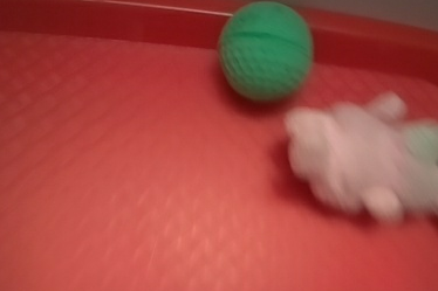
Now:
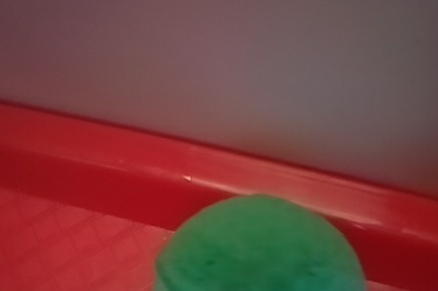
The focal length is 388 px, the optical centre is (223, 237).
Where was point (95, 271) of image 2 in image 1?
[187, 78]
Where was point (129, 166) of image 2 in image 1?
[205, 11]
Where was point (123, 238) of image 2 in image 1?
[198, 59]
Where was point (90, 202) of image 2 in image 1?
[176, 40]
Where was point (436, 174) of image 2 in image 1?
[357, 3]
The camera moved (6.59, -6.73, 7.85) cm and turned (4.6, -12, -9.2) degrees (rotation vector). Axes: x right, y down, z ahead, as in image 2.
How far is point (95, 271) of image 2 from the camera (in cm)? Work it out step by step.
In image 1: (187, 78)
Lens distortion: small
Corrected for the turn = (187, 78) rotated by (-4.6, 12, 9.2) degrees = (291, 115)
Parallax in x = 291 - 95 = 196 px
Pixels from centre = 291 - 223 = 68 px
Depth = (focal length * move right - pixels from centre * move ahead) / parallax = (388 * 6.59 - 68 * 7.85) / 196 = (2556.92 - 533.8) / 196 = 2023.12 / 196 = 10.3 cm
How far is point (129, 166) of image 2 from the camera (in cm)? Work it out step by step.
In image 1: (205, 11)
Lens distortion: too large to triangulate
Depth: about 9.4 cm
